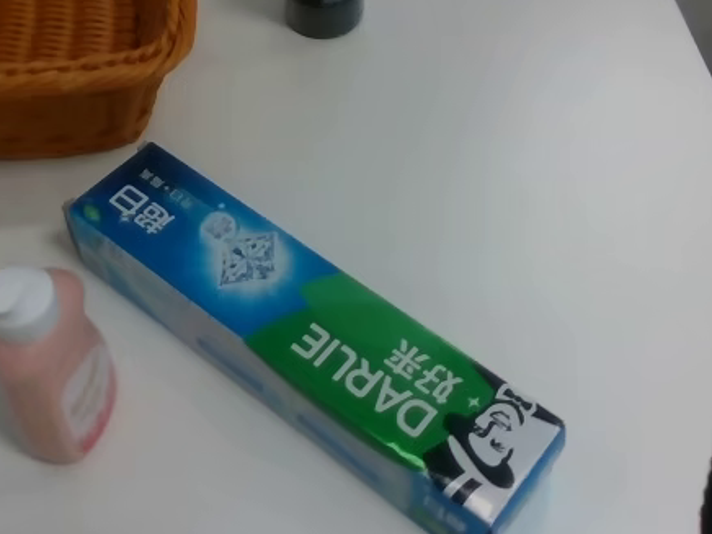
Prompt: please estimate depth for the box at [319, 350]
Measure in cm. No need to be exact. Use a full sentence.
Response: In camera coordinates, the box at [319, 350] has a depth of 41 cm.

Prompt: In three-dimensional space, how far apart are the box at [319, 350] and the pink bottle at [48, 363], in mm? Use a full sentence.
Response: The Euclidean distance from the box at [319, 350] to the pink bottle at [48, 363] measures 111 mm.

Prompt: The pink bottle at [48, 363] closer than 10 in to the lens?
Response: no

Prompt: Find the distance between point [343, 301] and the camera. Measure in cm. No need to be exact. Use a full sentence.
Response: Relative to the camera, point [343, 301] sits at a depth of 43 cm.

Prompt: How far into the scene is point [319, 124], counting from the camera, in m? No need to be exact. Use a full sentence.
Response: Point [319, 124] lies at roughly 0.54 m from the camera.

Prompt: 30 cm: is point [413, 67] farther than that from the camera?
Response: yes

